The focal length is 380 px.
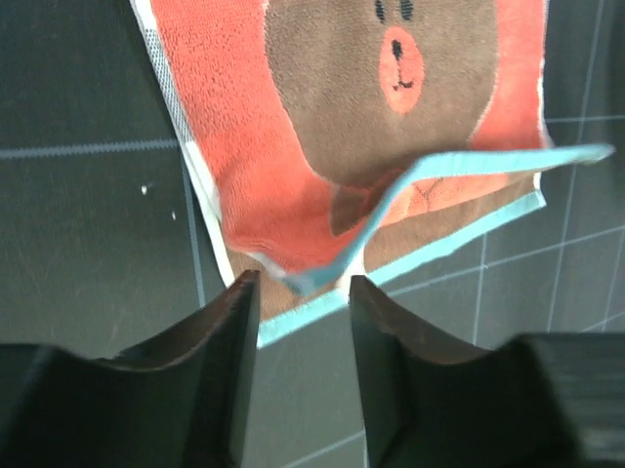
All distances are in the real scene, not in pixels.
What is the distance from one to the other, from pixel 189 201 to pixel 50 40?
8.3 centimetres

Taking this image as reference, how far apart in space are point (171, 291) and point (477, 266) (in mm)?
224

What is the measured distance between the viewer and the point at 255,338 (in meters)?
0.144

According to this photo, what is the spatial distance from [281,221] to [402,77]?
0.348ft

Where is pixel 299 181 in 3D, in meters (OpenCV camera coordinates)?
(-0.007, -0.029, 0.203)

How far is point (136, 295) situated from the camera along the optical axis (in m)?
0.186

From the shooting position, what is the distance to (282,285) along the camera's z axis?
0.714ft

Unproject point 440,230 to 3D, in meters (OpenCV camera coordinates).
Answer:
(0.088, -0.004, 0.263)

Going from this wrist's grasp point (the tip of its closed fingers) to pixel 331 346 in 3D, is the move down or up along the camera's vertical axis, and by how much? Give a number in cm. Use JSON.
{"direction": "down", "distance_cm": 5.4}

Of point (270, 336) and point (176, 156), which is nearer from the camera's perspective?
point (176, 156)

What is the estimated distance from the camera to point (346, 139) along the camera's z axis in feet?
0.680

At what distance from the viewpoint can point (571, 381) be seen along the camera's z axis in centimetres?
3.2

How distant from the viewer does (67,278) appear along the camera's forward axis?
170 mm

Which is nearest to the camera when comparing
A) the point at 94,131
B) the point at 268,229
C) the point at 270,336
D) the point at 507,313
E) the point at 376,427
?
the point at 376,427

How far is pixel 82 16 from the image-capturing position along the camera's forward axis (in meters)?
0.151

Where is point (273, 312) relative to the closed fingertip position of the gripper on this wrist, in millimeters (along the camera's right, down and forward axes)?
(-19, 26, 71)

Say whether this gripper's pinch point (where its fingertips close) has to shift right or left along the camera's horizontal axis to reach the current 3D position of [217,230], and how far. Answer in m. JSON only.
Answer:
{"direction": "left", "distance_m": 0.046}

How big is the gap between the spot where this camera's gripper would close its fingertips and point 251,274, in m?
0.024

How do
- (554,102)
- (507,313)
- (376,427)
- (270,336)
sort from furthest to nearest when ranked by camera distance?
(507,313) → (554,102) → (270,336) → (376,427)

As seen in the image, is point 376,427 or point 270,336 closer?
point 376,427

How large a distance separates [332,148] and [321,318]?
0.104m

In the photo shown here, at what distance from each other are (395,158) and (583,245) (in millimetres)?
252

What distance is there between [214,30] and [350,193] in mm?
106

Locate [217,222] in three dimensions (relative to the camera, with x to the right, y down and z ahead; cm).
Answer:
(-4.9, -0.7, 19.4)

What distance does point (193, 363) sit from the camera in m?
0.069

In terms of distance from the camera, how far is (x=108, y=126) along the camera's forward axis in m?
0.164
